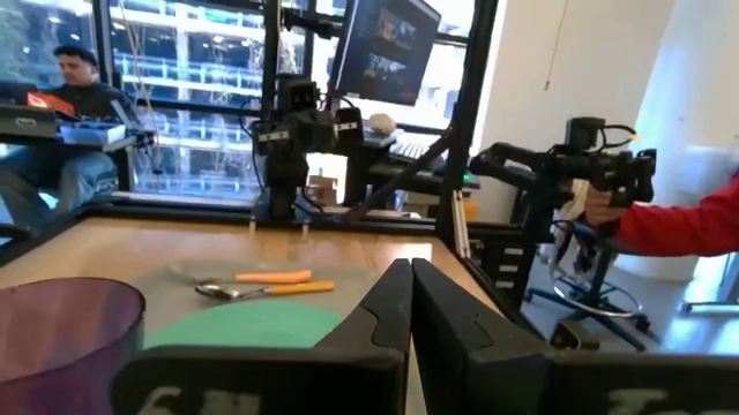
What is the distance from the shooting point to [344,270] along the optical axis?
62.6cm

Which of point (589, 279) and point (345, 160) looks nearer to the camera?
point (345, 160)

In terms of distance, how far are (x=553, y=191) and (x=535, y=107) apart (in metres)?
2.68

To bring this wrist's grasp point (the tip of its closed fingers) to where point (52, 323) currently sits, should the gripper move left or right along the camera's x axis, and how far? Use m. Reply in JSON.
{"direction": "left", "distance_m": 0.204}

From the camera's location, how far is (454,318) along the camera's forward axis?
69 millimetres

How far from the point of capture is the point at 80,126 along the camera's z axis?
69.61 inches

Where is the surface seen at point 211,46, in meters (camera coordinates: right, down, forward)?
(-1.414, -1.453, 3.258)

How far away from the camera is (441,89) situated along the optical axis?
339.6cm

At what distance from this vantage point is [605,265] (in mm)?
2423

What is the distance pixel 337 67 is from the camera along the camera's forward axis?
3.619 feet

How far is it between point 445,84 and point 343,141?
299.2 cm

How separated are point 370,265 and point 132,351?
0.50m

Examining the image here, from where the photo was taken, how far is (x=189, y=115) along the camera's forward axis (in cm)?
333.0

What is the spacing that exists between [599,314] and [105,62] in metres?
4.05

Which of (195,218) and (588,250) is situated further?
(588,250)

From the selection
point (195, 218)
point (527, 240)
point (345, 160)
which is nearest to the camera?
point (195, 218)

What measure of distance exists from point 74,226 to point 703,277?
12.815ft

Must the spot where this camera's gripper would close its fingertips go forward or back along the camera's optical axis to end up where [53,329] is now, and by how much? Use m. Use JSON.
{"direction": "forward", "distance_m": 0.115}

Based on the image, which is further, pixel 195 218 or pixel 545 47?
pixel 545 47

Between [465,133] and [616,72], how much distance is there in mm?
3253

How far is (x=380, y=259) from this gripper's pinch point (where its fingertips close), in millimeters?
611

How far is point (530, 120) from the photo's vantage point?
3.29 metres

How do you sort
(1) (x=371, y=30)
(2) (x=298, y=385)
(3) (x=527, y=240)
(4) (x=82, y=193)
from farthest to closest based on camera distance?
(4) (x=82, y=193) → (1) (x=371, y=30) → (3) (x=527, y=240) → (2) (x=298, y=385)

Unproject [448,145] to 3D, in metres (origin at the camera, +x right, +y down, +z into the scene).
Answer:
(0.165, -0.144, 0.817)

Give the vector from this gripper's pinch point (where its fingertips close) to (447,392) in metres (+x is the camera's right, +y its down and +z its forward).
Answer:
(0.004, 0.015, -0.039)

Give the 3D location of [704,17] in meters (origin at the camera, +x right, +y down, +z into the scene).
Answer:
(2.604, -1.523, 2.907)

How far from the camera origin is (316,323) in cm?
47.1
